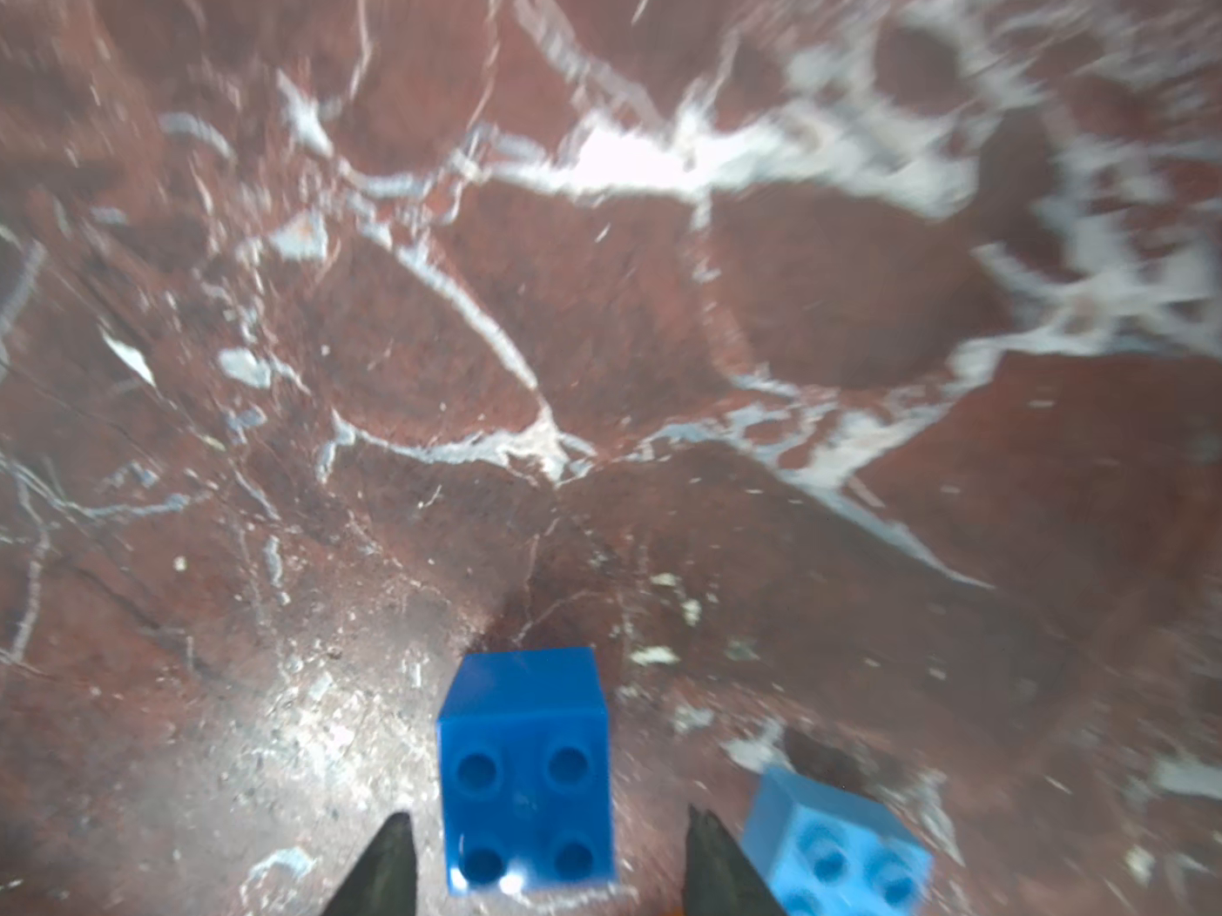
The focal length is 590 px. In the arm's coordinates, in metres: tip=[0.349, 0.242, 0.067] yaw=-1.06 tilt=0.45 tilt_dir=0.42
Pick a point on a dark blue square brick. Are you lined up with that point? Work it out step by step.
Dark blue square brick: at (523, 771)
Going straight down, the gripper lands at: (550, 806)
Offset right in the image: about -0.005 m
Offset up in the image: about 0.006 m
Image right, in the arm's axes = (cos(yaw), sin(yaw)) = (cos(-1.06), sin(-1.06)) = (0.489, -0.872)
Image up, in the arm's axes = (-sin(yaw), cos(yaw)) = (0.872, 0.489)
Move = offset right * image right + offset up * image up = -0.005 * (0.489, -0.872) + 0.006 * (0.872, 0.489) = (0.003, 0.007) m
Goal = tip + move = (0.349, 0.242) + (0.003, 0.007) = (0.352, 0.249) m
Length of the move = sqrt(0.003^2 + 0.007^2) = 0.008 m
Lined up (within 0.02 m)? 0.008 < 0.02, so yes
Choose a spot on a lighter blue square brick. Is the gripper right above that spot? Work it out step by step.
Lighter blue square brick: at (834, 871)
Going straight down, the gripper lands at: (550, 806)
Offset right in the image: about 0.064 m
Offset up in the image: about -0.025 m
Image right, in the arm's axes = (cos(yaw), sin(yaw)) = (cos(-1.06), sin(-1.06)) = (0.489, -0.872)
Image up, in the arm's axes = (-sin(yaw), cos(yaw)) = (0.872, 0.489)
Move = offset right * image right + offset up * image up = 0.064 * (0.489, -0.872) + (-0.025) * (0.872, 0.489) = (0.009, -0.068) m
Goal = tip + move = (0.349, 0.242) + (0.009, -0.068) = (0.358, 0.174) m
Length of the move = sqrt(0.009^2 + (-0.068)^2) = 0.069 m
Lined up (within 0.02 m)? 0.069 >= 0.02, so no
